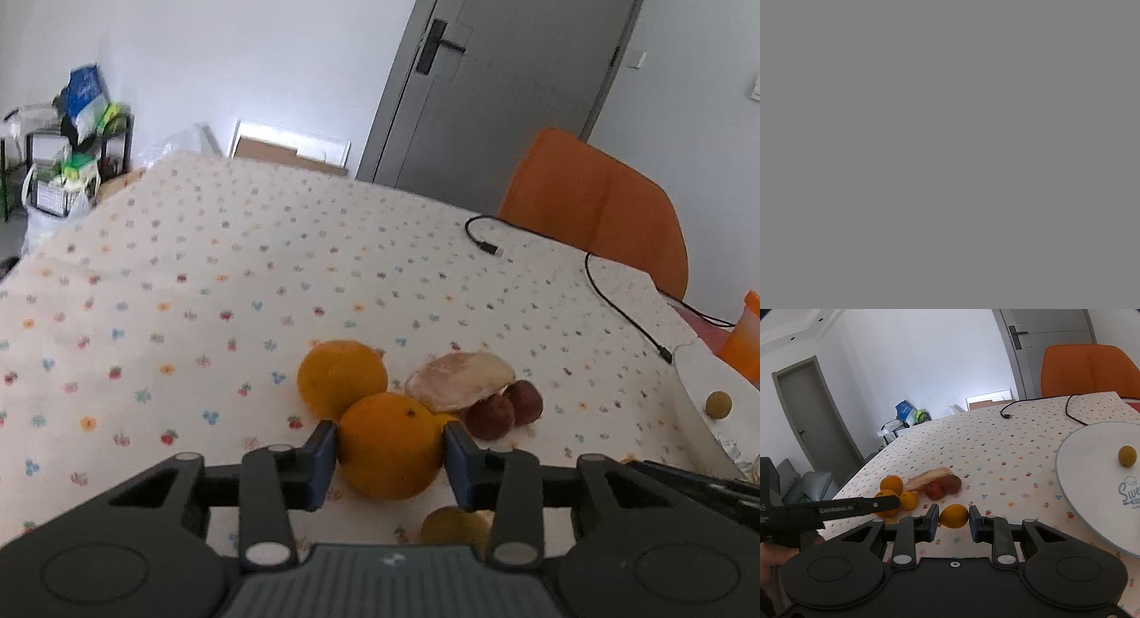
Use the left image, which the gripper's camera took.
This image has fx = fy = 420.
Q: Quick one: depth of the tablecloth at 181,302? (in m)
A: I'd say 0.222 meters.
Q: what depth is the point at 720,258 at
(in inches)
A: It's 34.4 inches away.
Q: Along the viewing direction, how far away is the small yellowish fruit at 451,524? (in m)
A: It's roughly 0.132 meters from the lens.
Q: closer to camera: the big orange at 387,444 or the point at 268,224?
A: Closer: the big orange at 387,444
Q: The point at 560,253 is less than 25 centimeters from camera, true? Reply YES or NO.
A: NO.
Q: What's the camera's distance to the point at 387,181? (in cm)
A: 166.3 centimeters from the camera.
